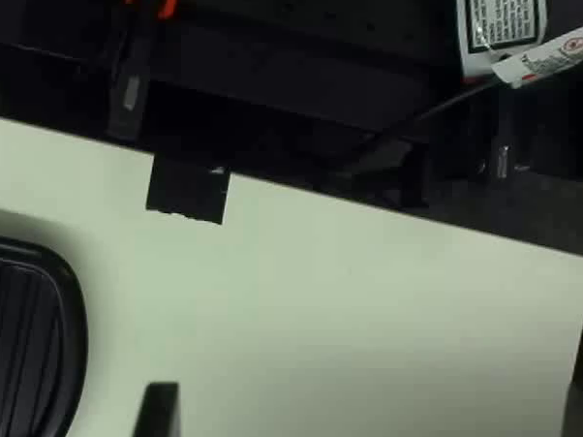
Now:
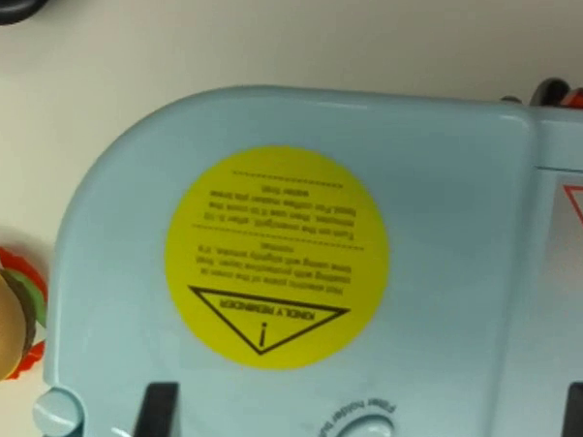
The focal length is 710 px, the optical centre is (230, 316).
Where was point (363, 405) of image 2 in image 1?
out of view
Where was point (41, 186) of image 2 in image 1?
out of view
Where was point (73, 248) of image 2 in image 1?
out of view
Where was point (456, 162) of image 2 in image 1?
out of view
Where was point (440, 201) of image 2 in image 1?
out of view
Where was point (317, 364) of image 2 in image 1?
out of view
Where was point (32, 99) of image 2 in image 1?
out of view
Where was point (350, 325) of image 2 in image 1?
out of view
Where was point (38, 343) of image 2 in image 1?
out of view
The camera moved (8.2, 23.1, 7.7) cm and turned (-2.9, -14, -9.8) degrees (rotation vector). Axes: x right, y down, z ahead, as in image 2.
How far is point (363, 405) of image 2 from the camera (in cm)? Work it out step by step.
Same point in image 1: out of view, so can't triangulate
Depth ~ 21.2 cm
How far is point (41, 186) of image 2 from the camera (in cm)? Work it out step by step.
Same point in image 1: out of view, so can't triangulate
Depth ~ 42.4 cm
